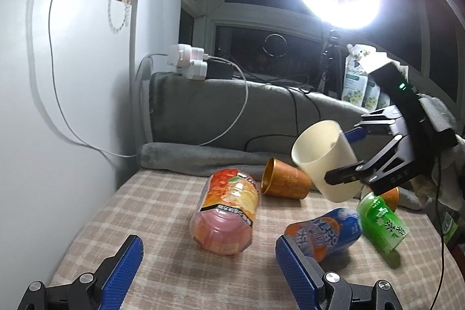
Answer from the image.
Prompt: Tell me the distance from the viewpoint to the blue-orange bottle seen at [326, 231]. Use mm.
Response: 210 mm.

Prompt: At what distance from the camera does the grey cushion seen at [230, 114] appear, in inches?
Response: 15.3 in.

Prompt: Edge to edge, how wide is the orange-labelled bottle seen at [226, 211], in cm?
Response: 6.6 cm.

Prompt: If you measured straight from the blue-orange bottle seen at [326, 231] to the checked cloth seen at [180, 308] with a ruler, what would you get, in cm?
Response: 19.1 cm.

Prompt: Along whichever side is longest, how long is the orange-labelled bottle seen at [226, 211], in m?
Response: 0.110 m.

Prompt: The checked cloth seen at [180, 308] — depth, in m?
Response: 0.180 m.

